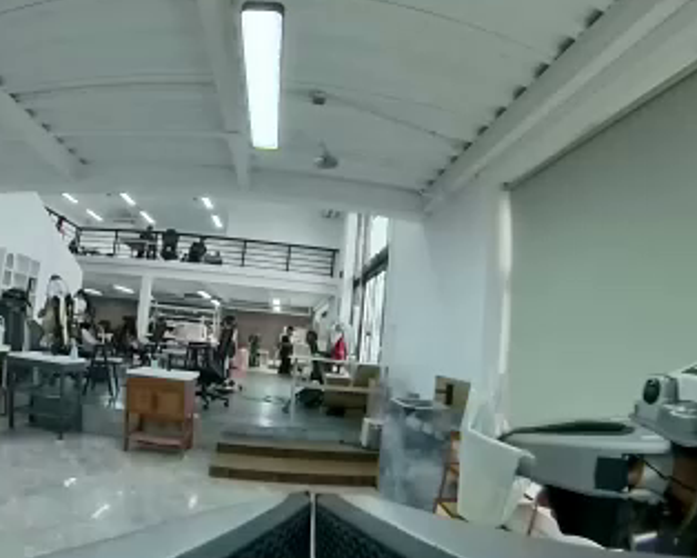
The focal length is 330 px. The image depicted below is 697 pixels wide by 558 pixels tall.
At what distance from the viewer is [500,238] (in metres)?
2.638

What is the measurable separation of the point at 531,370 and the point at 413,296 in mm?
1803

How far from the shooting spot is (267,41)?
1459 millimetres

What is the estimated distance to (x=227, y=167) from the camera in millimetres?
3386

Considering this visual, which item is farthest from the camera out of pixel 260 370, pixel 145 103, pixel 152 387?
pixel 260 370

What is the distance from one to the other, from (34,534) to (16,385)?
2.554 m

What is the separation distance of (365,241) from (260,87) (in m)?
3.481

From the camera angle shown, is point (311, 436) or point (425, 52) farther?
point (311, 436)

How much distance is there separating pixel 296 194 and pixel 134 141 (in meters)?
1.700

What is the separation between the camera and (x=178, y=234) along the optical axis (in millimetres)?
4845

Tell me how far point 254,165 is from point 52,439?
11.271 feet

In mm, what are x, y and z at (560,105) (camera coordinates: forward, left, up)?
(1959, -1376, 1149)

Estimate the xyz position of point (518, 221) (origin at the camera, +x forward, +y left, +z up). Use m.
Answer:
(2.580, -1.340, 0.477)

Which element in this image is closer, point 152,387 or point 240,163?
point 152,387

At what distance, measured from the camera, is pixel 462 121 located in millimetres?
2529

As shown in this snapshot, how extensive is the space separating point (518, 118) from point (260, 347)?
177.51 inches

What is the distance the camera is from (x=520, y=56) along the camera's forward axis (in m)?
1.827

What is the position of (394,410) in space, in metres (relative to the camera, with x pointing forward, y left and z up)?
(2.501, -0.373, -1.017)

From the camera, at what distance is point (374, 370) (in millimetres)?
4325

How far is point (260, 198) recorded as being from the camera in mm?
3473

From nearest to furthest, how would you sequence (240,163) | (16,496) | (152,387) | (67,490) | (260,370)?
1. (16,496)
2. (67,490)
3. (152,387)
4. (240,163)
5. (260,370)

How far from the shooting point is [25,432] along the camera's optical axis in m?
2.164
